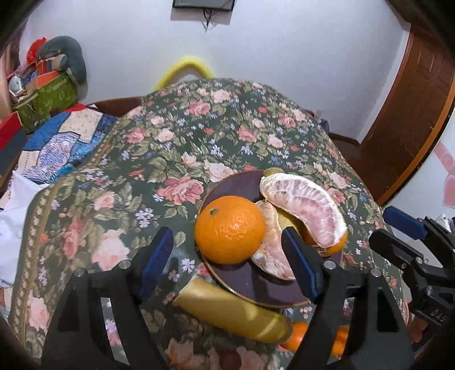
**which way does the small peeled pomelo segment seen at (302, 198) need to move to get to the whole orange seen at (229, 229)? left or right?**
left

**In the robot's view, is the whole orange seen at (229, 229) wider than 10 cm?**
no

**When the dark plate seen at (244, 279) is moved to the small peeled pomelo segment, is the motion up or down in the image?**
up

